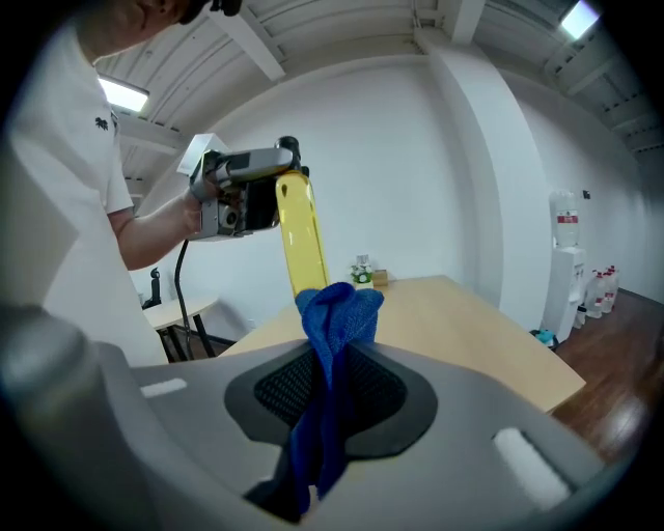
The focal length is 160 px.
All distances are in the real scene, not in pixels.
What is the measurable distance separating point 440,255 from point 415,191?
18.26 inches

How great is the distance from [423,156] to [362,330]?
1236 mm

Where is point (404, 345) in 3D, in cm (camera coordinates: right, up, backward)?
(20.2, -23.5, -39.5)

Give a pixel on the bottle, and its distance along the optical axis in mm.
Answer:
[300, 233], 152 mm

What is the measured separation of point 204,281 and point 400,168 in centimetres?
226.4

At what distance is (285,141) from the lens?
0.16m

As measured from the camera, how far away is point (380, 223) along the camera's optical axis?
100.6 centimetres

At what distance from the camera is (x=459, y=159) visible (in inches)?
31.01

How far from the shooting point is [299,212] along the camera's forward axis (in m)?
0.15

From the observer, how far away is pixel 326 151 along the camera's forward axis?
1.00 metres

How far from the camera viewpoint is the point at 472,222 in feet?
2.76

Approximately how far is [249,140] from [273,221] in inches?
61.12

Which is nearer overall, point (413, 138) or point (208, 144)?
point (208, 144)

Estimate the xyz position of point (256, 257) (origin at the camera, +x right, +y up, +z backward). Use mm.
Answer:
(-670, 52, -1291)

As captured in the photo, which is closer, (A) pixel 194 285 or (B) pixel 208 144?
(B) pixel 208 144

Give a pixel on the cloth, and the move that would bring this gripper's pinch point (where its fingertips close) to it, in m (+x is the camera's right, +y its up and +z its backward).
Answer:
[333,332], offset (0.007, 0.008, 0.009)

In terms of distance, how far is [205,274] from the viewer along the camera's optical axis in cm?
153.2

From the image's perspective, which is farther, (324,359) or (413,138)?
(413,138)

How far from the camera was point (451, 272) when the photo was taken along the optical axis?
93.5 cm
